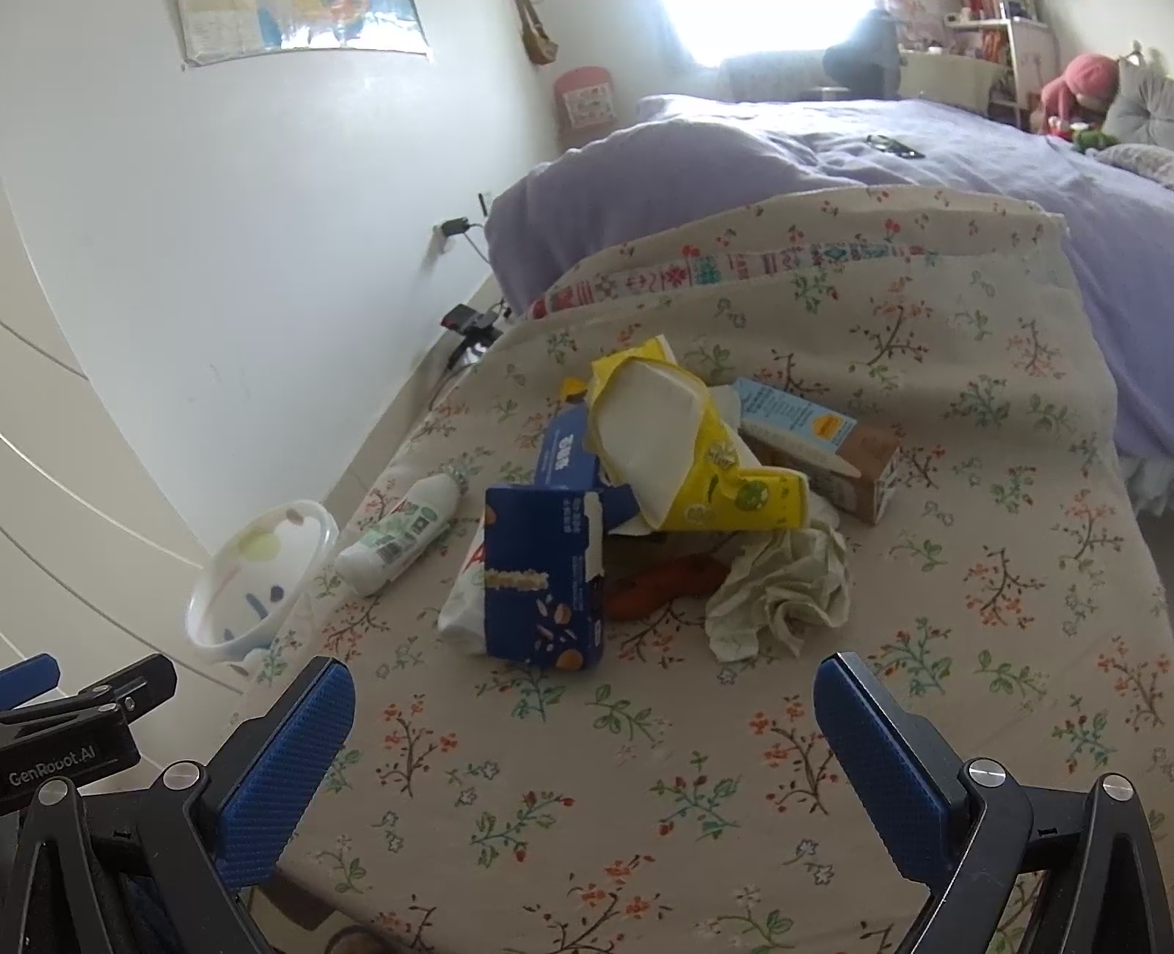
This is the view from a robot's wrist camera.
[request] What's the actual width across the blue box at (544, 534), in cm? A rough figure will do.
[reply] 5 cm
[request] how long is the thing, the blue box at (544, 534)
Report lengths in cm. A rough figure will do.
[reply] 8 cm
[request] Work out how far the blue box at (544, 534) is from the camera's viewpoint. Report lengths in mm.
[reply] 214 mm
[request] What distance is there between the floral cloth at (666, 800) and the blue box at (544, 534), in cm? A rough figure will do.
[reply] 12 cm
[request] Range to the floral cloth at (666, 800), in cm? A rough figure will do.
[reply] 17 cm
